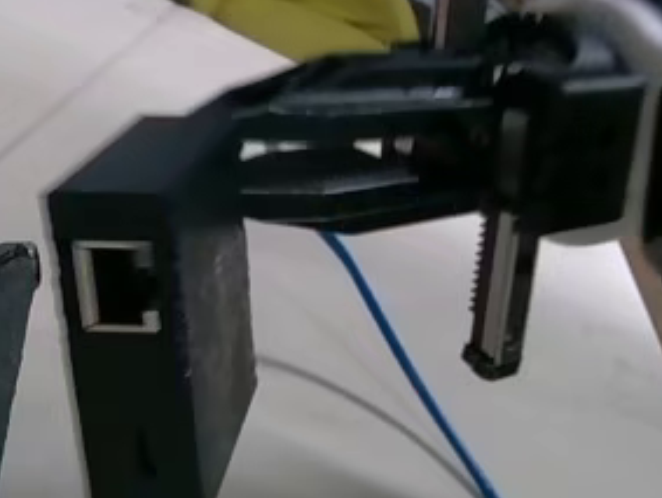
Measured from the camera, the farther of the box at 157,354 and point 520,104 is point 520,104.
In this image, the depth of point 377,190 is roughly 182 millimetres.
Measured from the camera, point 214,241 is 147 millimetres away.
